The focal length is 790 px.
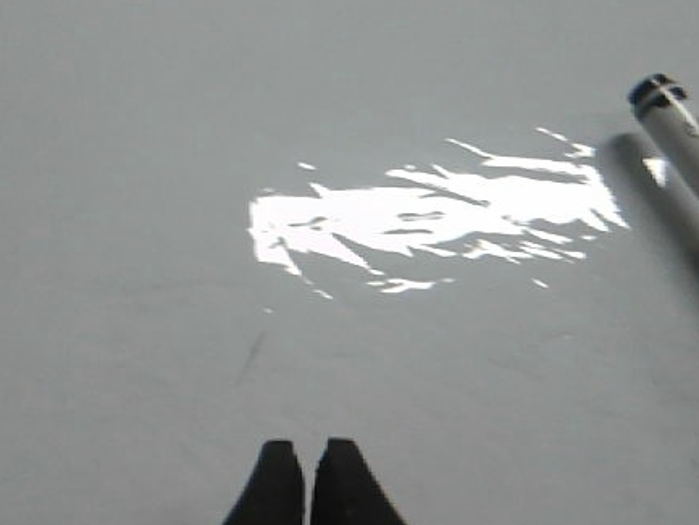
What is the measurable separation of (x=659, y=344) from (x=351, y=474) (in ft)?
0.510

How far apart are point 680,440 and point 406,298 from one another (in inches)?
3.20

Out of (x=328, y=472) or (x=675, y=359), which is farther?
(x=675, y=359)

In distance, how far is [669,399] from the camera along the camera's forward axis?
22.3cm

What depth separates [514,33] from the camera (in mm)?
276

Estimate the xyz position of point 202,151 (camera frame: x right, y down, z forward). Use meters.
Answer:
(-0.046, -0.035, 0.247)

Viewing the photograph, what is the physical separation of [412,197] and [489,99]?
0.151ft

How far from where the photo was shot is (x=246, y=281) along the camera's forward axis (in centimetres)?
22.9

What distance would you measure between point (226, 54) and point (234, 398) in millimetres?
117

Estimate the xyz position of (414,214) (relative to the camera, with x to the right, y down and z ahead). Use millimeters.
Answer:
(20, -15, 245)

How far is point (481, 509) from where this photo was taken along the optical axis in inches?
8.08

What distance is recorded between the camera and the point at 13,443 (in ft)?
0.664

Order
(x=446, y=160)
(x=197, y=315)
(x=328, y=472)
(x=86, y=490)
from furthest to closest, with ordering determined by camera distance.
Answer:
(x=446, y=160), (x=197, y=315), (x=86, y=490), (x=328, y=472)

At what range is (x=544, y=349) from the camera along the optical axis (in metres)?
0.228

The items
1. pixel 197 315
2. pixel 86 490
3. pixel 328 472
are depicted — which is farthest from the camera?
pixel 197 315

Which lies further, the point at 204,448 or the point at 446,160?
the point at 446,160

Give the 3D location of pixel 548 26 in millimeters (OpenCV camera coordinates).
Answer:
(67, -80, 278)

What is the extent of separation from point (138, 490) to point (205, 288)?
0.059 meters

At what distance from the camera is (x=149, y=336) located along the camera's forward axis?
0.219 metres

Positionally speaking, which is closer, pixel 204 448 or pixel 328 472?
pixel 328 472

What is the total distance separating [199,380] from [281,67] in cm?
10.9

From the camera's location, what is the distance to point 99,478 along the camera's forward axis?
0.657 feet

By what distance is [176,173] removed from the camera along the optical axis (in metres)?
0.243
